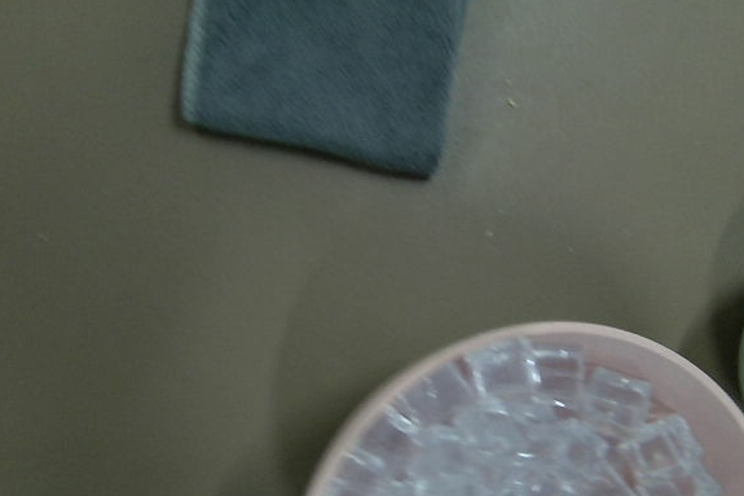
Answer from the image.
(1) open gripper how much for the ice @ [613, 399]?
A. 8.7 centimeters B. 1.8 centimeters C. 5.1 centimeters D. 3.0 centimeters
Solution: D. 3.0 centimeters
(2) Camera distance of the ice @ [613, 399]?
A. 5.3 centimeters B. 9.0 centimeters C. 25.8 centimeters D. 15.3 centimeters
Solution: C. 25.8 centimeters
